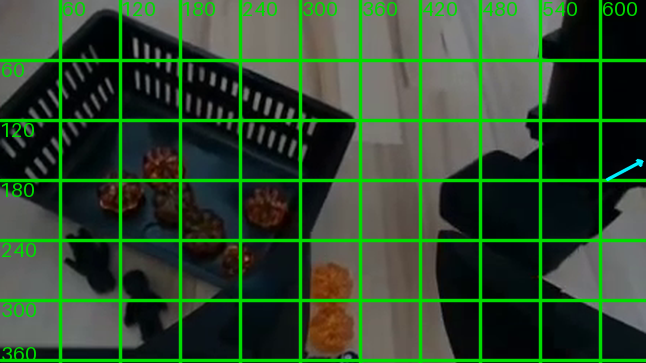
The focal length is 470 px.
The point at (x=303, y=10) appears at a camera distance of 36.5cm.
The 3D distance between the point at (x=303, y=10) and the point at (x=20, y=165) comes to 22.6cm.
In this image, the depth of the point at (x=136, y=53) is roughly 26.7cm.
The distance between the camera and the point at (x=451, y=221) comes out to 23.2cm.
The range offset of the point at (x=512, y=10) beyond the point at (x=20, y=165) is 18.9cm.
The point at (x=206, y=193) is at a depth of 27.4cm.
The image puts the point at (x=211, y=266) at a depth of 25.3cm.
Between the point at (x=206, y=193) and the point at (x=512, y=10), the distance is 32.5cm.
